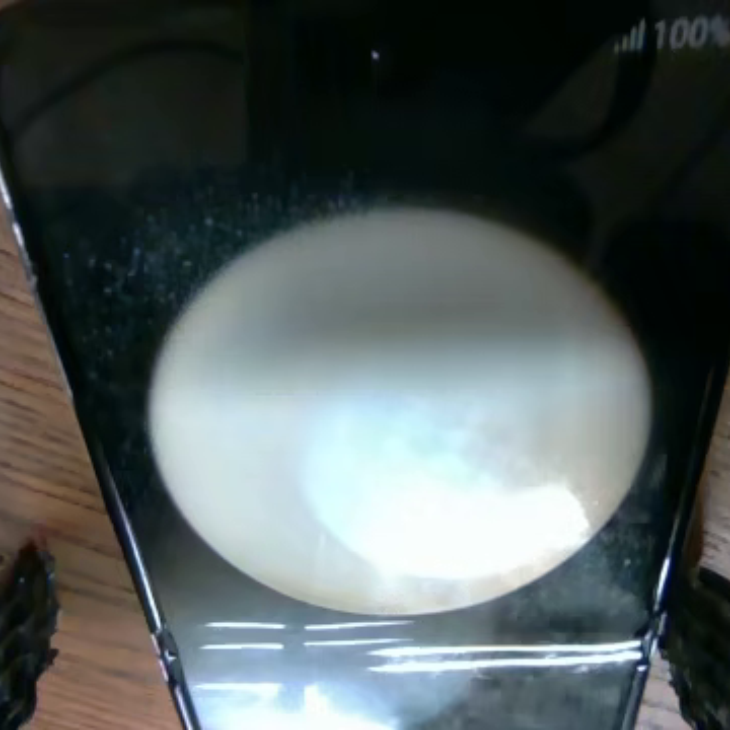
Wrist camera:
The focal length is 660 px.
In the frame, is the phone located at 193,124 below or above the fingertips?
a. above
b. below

a

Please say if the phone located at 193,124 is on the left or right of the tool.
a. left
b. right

a

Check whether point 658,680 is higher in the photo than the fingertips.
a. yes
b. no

b

